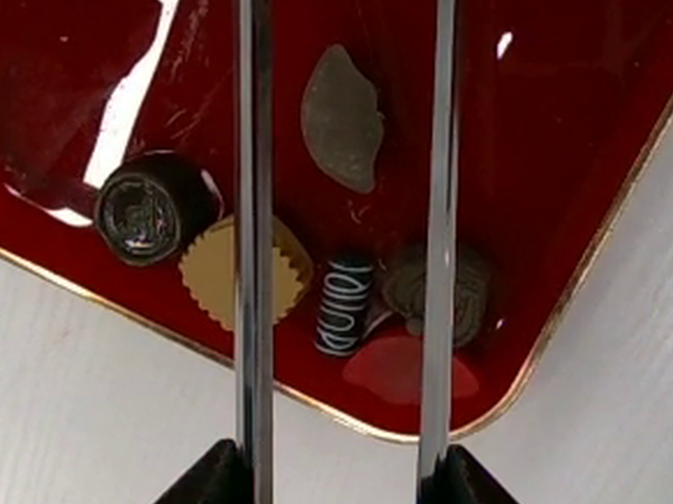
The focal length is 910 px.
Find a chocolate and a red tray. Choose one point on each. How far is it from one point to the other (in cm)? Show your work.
Chocolate: at (156, 202), depth ≈ 21.9 cm
Red tray: at (72, 52), depth ≈ 22.5 cm
Difference across the image ≈ 4.4 cm
Depth difference = 22.5 - 21.9 = 0.6 cm
Total distance = sqrt(difference across the image^2 + depth difference^2) = sqrt(4.4^2 + 0.6^2) = 4.4 cm
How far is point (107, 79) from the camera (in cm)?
22.5
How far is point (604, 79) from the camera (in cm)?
20.3
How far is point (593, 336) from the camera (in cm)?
22.7
